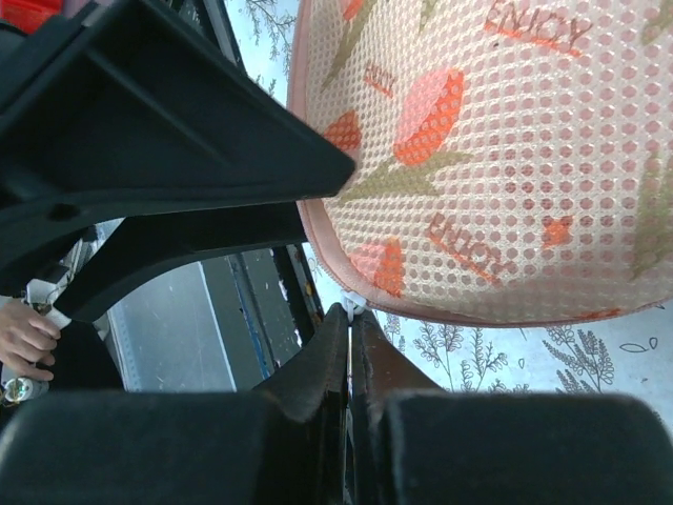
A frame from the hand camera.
Prompt: Which sits further from the lens, point (182, 254) or point (580, 220)?
(A) point (182, 254) (B) point (580, 220)
Response: A

Prompt: I want to know how far point (395, 188) is from the camera.
(A) 118 millimeters (B) 61 millimeters
Response: A

Prompt: Does point (186, 125) fall at a range of less than 90 millimeters from the camera?
(A) Yes (B) No
Response: B

Prompt: Any idea how far point (395, 188) is from point (580, 220)?
(A) 83 millimeters (B) 46 millimeters
Response: B

Prompt: Need depth of point (558, 68) from the camera.
(A) 89 millimeters (B) 307 millimeters (C) 165 millimeters
Response: A

Prompt: How far does the camera sit from point (280, 78)?
(A) 584 millimeters (B) 293 millimeters
Response: B

